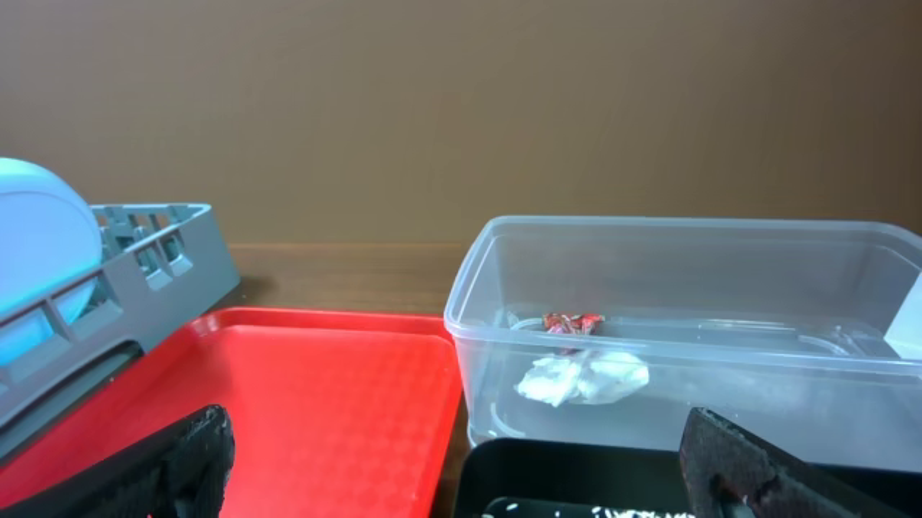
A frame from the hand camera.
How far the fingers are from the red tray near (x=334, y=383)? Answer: 0.318 m
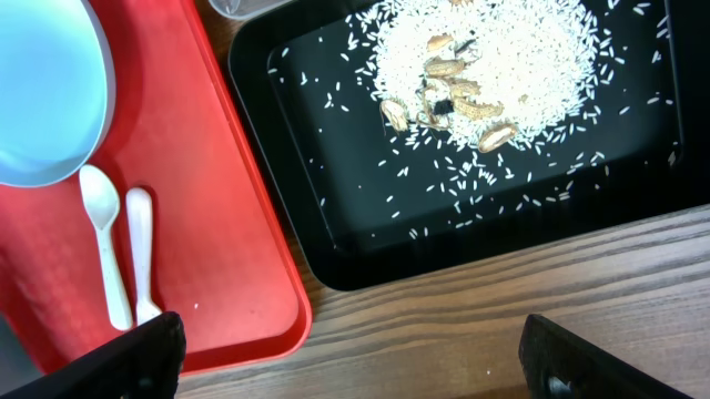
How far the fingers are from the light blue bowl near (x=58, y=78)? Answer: 0.312 m
